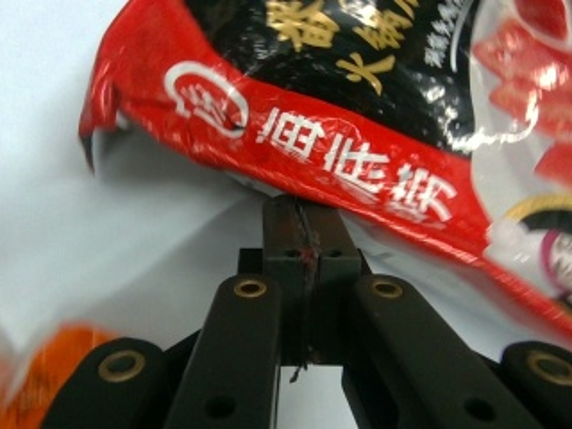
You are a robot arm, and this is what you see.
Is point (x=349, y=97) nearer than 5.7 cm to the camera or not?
no
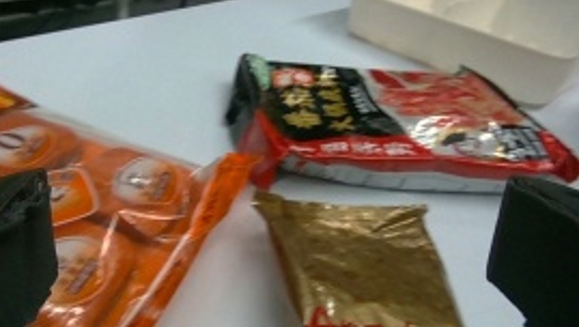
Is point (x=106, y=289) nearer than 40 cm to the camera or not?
yes
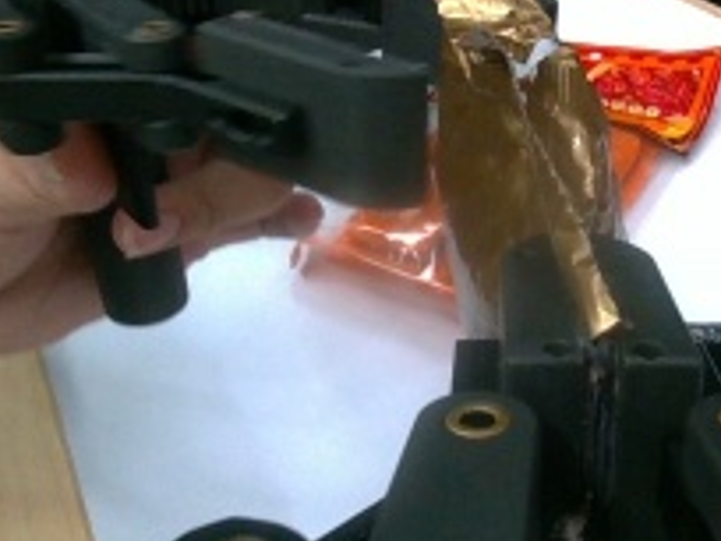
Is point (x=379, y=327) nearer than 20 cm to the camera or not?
no
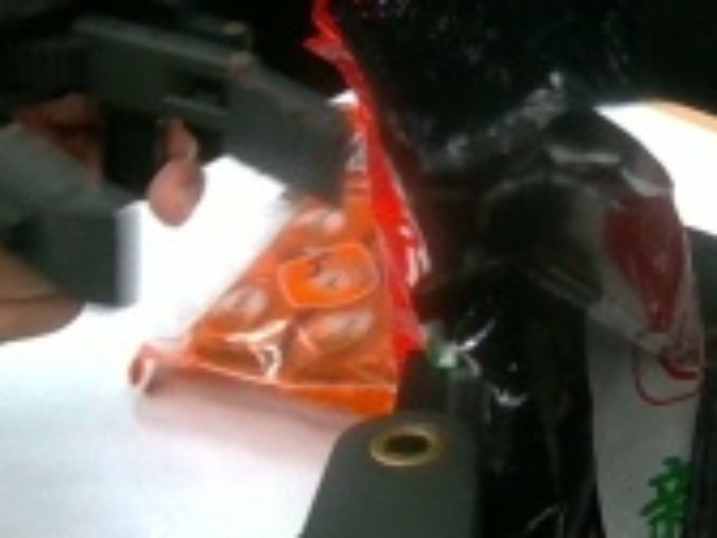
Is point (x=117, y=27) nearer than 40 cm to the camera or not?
yes
